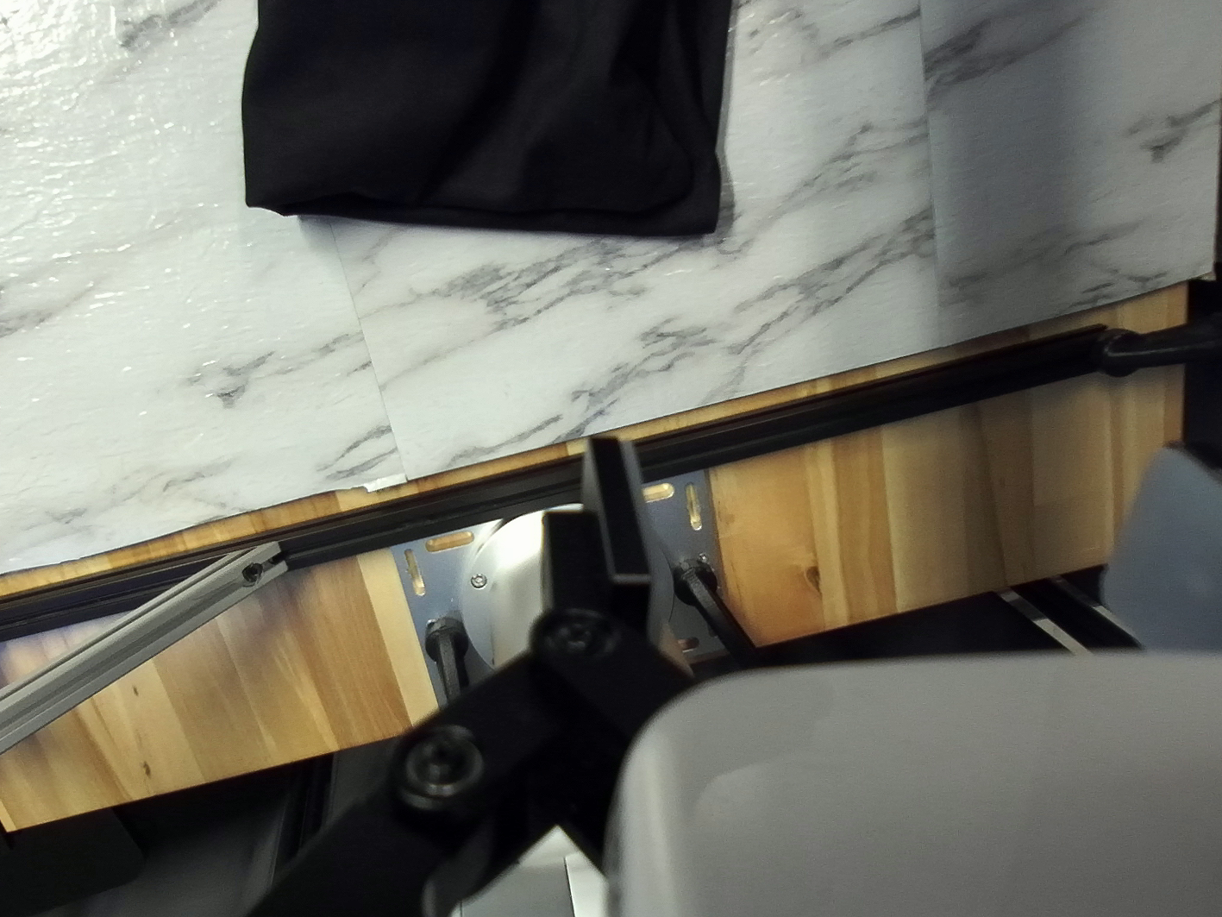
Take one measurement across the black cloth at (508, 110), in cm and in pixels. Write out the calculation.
Real span: about 22.4 cm
Endpoints: (242, 110), (719, 110)
Span in the image = 719 - 242 = 477 px
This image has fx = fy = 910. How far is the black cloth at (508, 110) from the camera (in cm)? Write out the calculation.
Distance = focal length * real span / span in the image = 910 * 22.4 / 477 = 42.7 cm
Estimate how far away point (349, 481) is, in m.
0.506
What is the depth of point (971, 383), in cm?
50.4
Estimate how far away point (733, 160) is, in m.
0.460
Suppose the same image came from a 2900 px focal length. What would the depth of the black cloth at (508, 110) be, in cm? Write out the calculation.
Distance = focal length * real span / span in the image = 2900 * 22.4 / 477 = 136.2 cm
